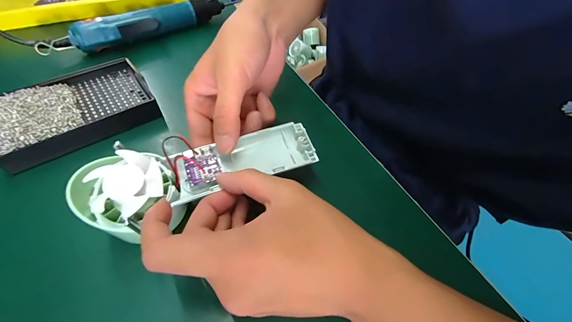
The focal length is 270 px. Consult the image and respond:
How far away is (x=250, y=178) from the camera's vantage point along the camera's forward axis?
0.611 ft

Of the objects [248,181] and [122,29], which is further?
[122,29]

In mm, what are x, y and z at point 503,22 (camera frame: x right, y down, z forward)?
(146, -93, 181)

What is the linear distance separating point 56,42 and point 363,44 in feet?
1.197

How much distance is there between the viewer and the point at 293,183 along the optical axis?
0.180m

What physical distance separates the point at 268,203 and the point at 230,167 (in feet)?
0.228

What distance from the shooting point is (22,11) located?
0.353 m

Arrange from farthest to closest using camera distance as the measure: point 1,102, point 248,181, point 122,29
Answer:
1. point 122,29
2. point 1,102
3. point 248,181

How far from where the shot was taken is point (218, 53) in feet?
0.701

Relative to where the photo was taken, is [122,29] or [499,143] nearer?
[499,143]

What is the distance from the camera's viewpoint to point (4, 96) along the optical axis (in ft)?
0.850

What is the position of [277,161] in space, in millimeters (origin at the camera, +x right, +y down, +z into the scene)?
(-8, 0, 234)

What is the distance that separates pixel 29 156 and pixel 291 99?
0.908ft

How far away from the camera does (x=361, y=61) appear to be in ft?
1.012

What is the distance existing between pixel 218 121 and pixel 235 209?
7.0cm

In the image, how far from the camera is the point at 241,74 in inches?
8.27

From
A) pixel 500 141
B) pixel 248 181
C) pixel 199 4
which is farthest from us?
pixel 199 4

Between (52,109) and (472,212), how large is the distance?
47.8 centimetres

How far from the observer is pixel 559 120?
0.194 meters

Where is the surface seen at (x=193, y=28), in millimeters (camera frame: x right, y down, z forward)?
(-141, -201, 408)

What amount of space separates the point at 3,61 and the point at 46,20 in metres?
0.081

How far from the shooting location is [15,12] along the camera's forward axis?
351 mm

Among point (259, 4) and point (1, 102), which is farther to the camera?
point (1, 102)
